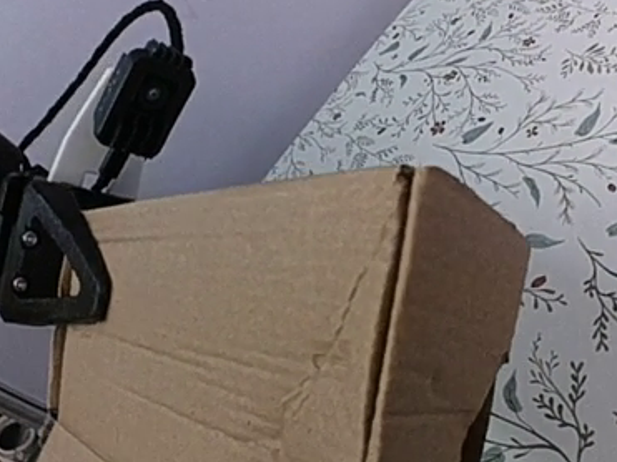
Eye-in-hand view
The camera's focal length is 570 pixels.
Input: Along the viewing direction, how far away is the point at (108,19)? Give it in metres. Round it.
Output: 0.62
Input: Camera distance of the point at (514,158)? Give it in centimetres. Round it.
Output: 43
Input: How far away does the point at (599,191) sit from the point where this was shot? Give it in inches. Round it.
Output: 14
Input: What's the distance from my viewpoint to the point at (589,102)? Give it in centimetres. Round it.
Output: 41
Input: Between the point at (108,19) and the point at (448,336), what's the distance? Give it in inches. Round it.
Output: 25
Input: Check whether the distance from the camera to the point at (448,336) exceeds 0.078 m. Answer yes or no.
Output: yes
